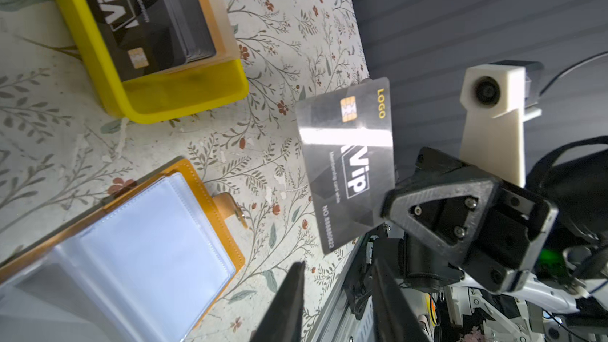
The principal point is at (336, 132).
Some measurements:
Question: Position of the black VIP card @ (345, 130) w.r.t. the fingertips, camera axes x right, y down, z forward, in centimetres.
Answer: (0.5, -5.3, 3.3)

